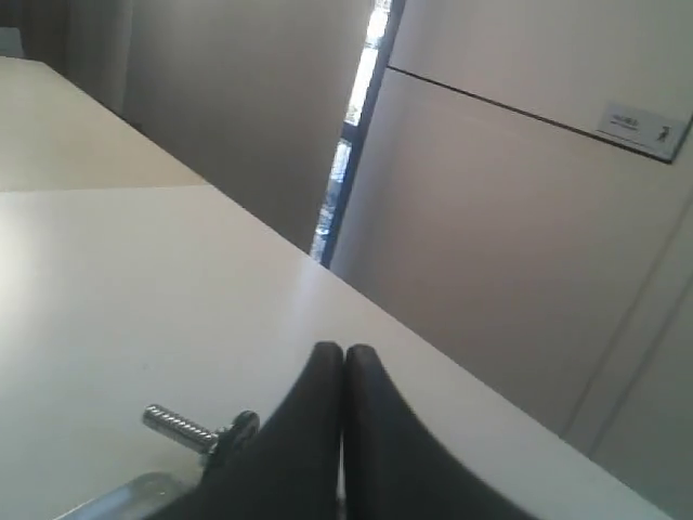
Operator: How far is the spot at pixel (245, 365) away from the spot at pixel (113, 27) in feet? Round it. Say it as you would aloud.
Robot: seven feet
Operator: How far is the spot at pixel (138, 280) away from the spot at pixel (234, 186) in feet? Round it. Say it as you would aloud.
Robot: three feet
Operator: How far is the spot at pixel (479, 306) away from the spot at pixel (94, 355) in feet? Round it. Say it as you would aloud.
Robot: three feet
Operator: The spot at pixel (138, 280) and the spot at pixel (102, 59): which of them is farther from the lens?
Robot: the spot at pixel (102, 59)
Operator: Please tell me the depth of the spot at pixel (113, 27) as seen from the camera. I need it in feet. Round it. Say it as you would aloud.
Robot: eight feet
Operator: what is distance of the spot at pixel (479, 306) to the camera
I need it in feet. Round it. Say it as you would aloud.
Robot: four feet
Operator: Depth of the spot at pixel (94, 355) from the viewer in feet? Round it. Say it as you would aloud.
Robot: two feet
